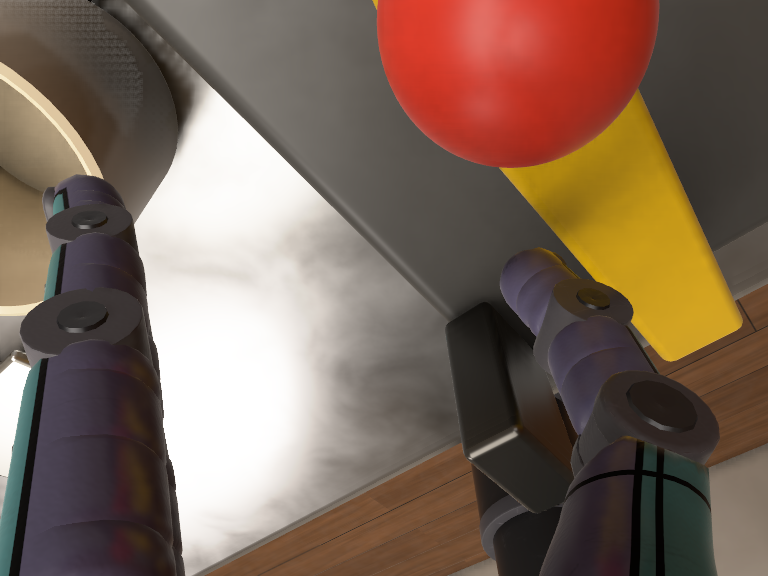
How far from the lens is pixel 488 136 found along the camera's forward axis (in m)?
0.05

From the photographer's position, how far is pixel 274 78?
6.02 inches

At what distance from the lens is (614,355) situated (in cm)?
7.3

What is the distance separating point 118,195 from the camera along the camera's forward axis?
0.09m

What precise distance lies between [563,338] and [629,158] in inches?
1.44

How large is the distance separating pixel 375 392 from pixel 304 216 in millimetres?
116

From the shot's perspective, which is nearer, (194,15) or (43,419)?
(43,419)

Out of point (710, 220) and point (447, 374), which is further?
point (447, 374)

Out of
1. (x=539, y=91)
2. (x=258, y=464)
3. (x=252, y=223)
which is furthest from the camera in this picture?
(x=258, y=464)

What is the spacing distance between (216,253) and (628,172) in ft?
0.66

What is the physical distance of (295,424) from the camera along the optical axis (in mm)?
327

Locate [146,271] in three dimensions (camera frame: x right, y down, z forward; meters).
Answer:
(-0.112, -0.008, 0.262)

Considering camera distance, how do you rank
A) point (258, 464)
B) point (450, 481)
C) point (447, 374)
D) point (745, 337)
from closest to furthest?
point (447, 374) < point (258, 464) < point (745, 337) < point (450, 481)

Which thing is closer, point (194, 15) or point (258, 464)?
point (194, 15)

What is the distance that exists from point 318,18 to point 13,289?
0.445 ft

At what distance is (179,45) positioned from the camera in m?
0.15

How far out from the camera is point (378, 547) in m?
1.98

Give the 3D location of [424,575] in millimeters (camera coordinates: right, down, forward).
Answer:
(153, 1088, 2095)

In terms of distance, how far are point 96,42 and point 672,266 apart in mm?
179

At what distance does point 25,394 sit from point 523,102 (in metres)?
0.05

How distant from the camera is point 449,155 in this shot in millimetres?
167

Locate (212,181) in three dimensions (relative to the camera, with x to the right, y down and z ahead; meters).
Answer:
(-0.073, -0.045, 0.236)

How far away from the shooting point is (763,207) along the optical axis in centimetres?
17.8
